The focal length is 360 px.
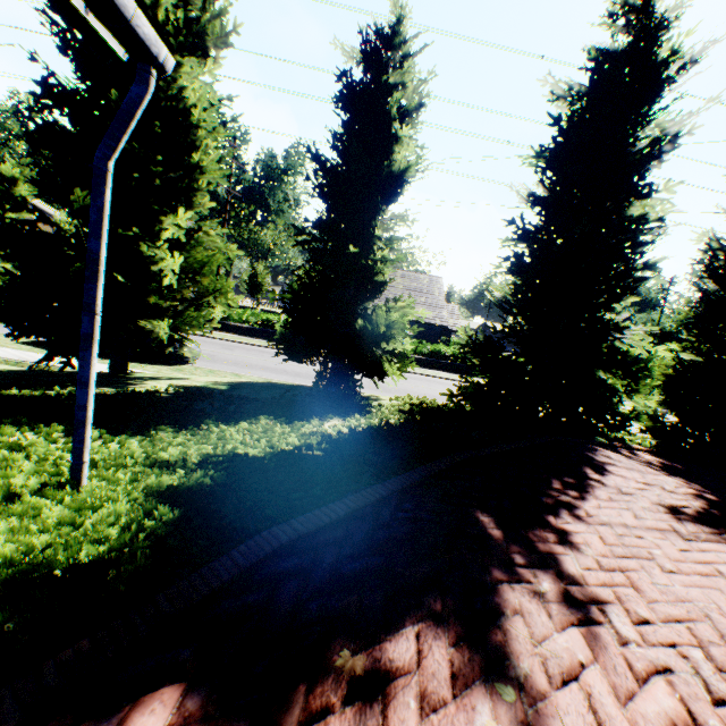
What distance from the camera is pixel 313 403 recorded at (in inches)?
319

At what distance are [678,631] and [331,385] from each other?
24.0ft

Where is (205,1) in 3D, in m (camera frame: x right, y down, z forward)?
(-3.31, -7.62, 7.65)

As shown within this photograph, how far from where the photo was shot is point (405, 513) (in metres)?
3.21

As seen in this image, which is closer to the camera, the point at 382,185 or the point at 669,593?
the point at 669,593

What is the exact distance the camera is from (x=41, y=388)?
652cm

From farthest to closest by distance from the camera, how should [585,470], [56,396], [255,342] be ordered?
[255,342] > [56,396] > [585,470]

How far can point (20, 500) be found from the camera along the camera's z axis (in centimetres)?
266

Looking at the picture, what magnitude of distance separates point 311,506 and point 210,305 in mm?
8716

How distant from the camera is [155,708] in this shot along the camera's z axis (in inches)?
59.2

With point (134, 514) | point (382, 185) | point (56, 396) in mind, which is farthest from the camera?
point (382, 185)

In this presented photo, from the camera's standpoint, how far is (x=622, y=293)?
854 cm

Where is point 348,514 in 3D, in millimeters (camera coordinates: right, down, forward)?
(-118, 1265, 3033)

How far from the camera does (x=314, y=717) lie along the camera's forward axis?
61.3 inches

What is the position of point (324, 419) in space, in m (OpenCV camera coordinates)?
(-0.73, 1.08, 7.00)

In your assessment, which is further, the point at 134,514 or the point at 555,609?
the point at 134,514

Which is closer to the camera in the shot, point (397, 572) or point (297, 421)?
point (397, 572)

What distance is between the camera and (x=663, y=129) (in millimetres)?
7805

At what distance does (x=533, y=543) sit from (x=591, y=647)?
0.99m

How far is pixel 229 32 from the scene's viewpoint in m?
8.27

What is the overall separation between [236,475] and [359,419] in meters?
4.02

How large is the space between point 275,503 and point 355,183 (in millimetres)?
7461

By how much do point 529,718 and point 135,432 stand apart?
198 inches
